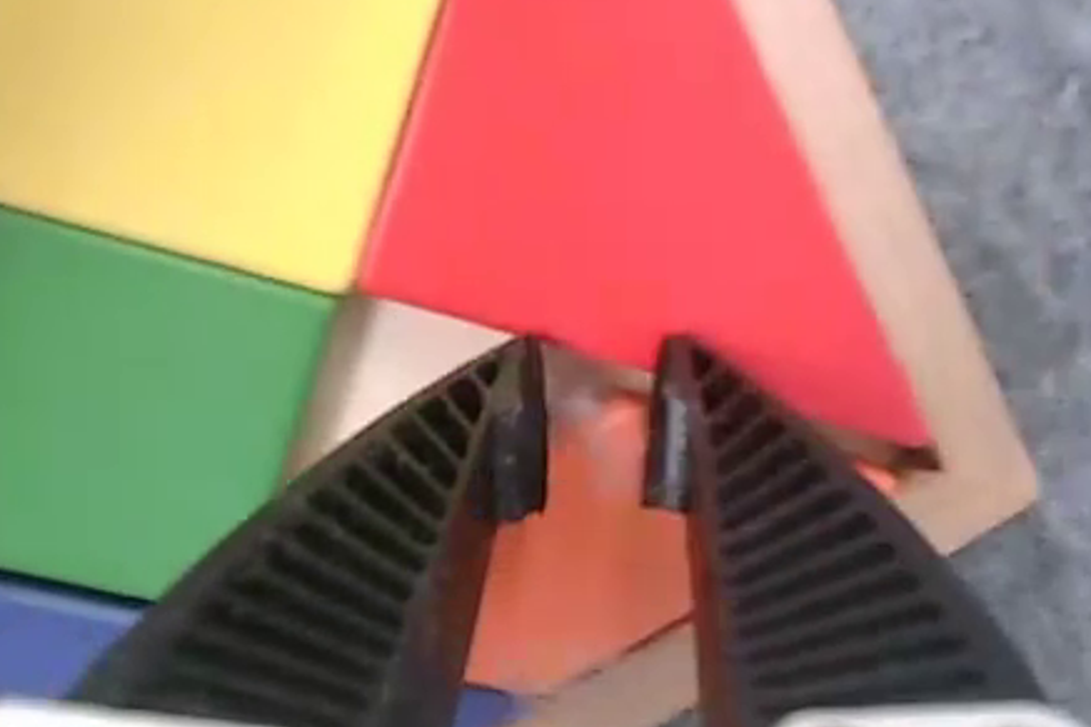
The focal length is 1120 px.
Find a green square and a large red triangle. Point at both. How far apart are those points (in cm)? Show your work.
Green square: at (116, 385), depth ≈ 11.3 cm
Large red triangle: at (602, 188), depth ≈ 12.3 cm
Offset in the image plane ≈ 5.2 cm
Depth offset = 12.3 - 11.3 = 1.0 cm
Distance = √(offset in the image plane² + depth offset²) = √(5.2² + 1.0²) = 5.3 cm
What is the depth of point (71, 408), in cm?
11.3
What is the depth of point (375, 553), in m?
0.094
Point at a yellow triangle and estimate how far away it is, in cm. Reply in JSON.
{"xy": [161, 43], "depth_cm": 11.1}
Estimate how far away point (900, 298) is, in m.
0.133
